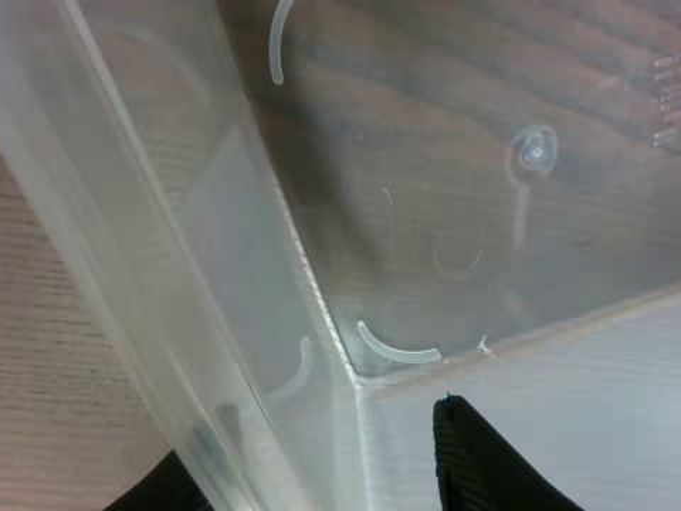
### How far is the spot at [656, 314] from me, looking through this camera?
That's 201 millimeters.

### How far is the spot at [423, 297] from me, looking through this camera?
That's 179 millimeters.

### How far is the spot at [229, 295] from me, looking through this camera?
That's 166 millimeters.

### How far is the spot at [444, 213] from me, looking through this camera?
That's 165 millimeters.

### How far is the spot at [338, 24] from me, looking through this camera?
That's 134 millimeters.

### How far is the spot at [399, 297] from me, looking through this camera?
That's 178 millimeters.

